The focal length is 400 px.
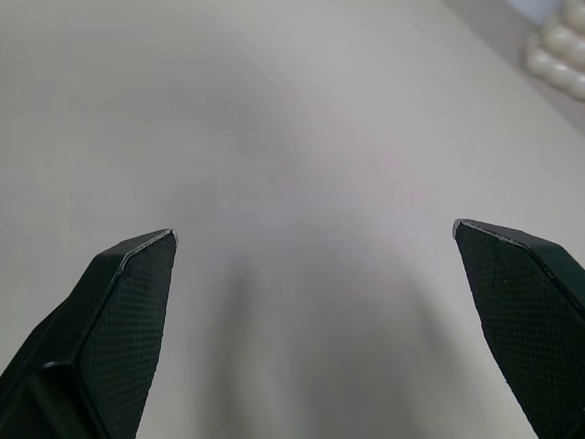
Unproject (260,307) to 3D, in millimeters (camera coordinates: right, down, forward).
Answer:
(-12, 33, 148)

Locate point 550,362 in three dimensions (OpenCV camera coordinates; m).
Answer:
(0.044, 0.025, 0.069)

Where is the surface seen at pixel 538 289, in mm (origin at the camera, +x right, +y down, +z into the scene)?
(44, 12, 72)

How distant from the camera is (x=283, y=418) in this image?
12.9cm

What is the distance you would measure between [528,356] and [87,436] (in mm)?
78

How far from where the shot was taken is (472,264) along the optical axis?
0.316 ft

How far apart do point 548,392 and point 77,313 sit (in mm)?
80

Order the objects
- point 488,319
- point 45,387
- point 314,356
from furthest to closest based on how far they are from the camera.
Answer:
1. point 314,356
2. point 488,319
3. point 45,387

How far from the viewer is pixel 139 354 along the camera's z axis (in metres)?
0.07

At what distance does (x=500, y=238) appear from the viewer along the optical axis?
85 mm

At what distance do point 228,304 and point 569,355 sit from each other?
10.5 centimetres

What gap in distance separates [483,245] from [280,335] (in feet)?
0.26

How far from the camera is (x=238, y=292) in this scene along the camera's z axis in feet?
0.49

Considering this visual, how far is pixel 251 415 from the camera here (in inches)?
4.97

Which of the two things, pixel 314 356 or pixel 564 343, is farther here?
pixel 314 356

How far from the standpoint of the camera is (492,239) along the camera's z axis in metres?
0.09

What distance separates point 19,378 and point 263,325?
0.10 m

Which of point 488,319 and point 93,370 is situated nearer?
point 93,370

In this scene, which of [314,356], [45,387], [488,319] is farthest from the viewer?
[314,356]

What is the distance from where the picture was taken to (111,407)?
0.06 meters

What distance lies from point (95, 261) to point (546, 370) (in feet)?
0.27

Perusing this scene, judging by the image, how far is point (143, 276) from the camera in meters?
0.08
